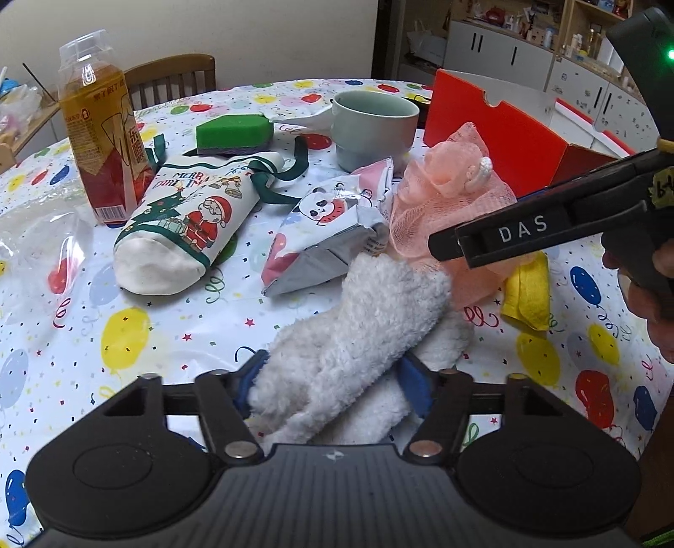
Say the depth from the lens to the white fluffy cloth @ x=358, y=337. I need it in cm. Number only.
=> 12.1
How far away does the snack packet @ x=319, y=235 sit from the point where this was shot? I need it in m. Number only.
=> 0.175
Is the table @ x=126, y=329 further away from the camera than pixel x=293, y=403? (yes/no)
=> yes
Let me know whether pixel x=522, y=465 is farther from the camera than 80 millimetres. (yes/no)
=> no
